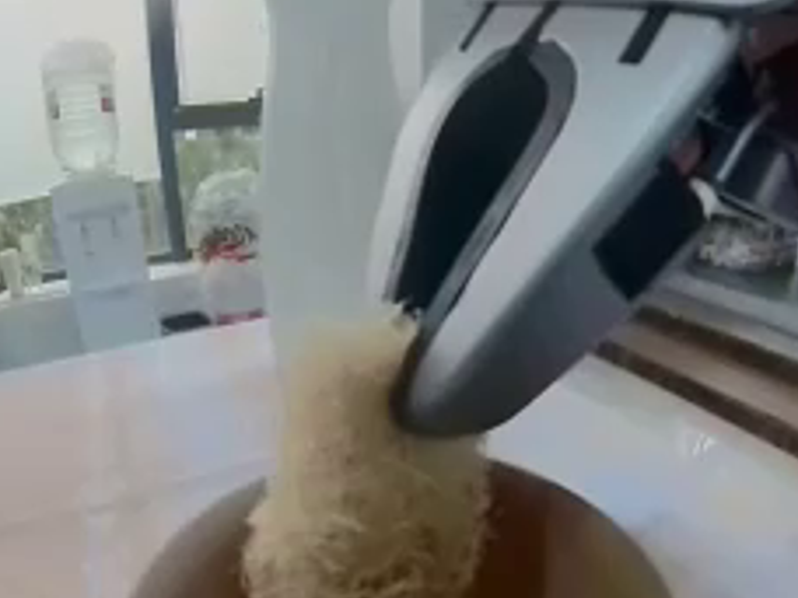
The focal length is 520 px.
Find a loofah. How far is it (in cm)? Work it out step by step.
Location: (358, 554)
Endpoints: (253, 505), (488, 505)
Span in the image = 488 - 253 = 235 px
True span ~ 6.0 cm
Depth = focal length * true span / span in the image = 520 * 6.0 / 235 = 13.3 cm
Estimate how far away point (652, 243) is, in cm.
10.8
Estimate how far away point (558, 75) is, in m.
0.110
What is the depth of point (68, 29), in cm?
177.6
